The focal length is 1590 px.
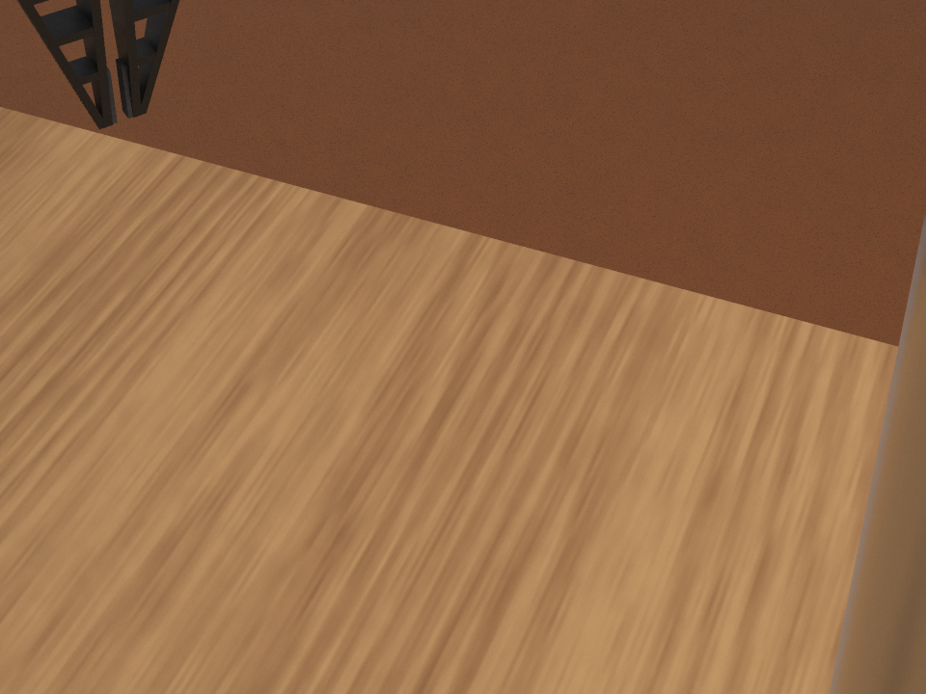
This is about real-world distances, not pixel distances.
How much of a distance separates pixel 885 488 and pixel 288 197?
2.493 ft

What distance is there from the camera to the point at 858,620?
0.14m

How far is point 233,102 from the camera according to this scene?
252.6 cm

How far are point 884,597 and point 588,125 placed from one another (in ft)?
7.88

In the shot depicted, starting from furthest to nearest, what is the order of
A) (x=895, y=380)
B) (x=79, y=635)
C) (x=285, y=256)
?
(x=285, y=256), (x=79, y=635), (x=895, y=380)

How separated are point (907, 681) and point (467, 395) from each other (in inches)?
24.80

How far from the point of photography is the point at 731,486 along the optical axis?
2.374 feet

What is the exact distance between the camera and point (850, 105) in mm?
2564

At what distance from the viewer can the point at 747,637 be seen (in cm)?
66.1

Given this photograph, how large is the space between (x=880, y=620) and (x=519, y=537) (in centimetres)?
56.6

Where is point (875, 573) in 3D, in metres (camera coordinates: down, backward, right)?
(0.020, -0.137, 0.036)

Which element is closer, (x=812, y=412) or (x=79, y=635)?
(x=79, y=635)

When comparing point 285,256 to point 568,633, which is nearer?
point 568,633

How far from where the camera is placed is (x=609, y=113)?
2530 millimetres

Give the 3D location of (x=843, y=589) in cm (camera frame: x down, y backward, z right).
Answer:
(10.4, -68.1, 16.3)

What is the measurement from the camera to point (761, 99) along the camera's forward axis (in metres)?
2.57

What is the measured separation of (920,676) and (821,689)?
20.99 inches

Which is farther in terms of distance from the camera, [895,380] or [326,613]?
[326,613]

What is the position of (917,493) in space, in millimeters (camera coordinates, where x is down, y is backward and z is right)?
(11, -125, 36)

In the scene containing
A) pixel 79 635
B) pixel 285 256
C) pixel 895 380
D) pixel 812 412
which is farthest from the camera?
pixel 285 256

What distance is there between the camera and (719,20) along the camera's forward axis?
2.75 metres

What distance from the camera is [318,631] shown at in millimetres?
657

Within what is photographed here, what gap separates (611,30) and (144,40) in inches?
91.50
